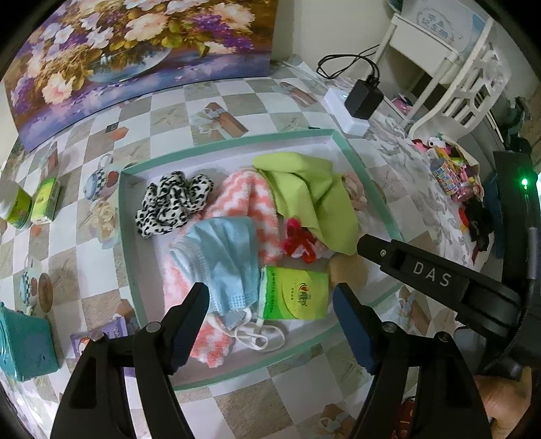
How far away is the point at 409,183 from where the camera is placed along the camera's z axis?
1.039 ft

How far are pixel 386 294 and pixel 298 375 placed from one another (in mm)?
130

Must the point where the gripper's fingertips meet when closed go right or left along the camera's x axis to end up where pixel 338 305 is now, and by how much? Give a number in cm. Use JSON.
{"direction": "right", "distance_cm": 3.6}

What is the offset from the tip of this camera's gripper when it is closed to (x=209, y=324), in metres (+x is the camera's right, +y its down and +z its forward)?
(-0.050, 0.043, 0.028)

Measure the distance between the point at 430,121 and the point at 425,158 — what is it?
14.4 cm

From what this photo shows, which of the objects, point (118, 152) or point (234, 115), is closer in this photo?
point (118, 152)

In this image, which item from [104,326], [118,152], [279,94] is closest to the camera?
[104,326]

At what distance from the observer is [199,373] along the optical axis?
0.155 meters

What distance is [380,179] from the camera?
29.7 cm

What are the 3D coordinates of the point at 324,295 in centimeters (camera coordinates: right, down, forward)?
(5.1, 6.0, 18.5)

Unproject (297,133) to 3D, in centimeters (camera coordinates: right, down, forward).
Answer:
(3.7, -13.1, 25.2)

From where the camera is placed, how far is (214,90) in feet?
0.989

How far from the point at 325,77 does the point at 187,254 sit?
508 mm

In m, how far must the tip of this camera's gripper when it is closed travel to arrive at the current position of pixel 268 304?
0.043

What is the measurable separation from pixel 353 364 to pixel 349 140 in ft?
1.111

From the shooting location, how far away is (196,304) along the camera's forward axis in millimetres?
92

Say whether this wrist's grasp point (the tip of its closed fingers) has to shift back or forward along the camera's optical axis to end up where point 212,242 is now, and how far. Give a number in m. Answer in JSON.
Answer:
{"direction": "forward", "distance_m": 0.026}

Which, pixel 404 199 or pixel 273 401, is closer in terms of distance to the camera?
pixel 273 401

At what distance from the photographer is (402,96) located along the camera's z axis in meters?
0.513

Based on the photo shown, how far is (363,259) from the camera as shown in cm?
21.8

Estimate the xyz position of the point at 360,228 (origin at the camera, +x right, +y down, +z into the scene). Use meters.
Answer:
(0.101, -0.004, 0.215)

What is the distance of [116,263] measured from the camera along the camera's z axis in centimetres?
17.9

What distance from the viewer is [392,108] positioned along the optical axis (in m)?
0.438

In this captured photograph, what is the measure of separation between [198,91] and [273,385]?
446 millimetres

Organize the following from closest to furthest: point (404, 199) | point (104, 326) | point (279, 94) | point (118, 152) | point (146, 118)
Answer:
point (104, 326)
point (118, 152)
point (146, 118)
point (404, 199)
point (279, 94)

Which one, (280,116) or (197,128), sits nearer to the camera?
(197,128)

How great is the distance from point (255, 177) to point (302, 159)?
5.6 centimetres
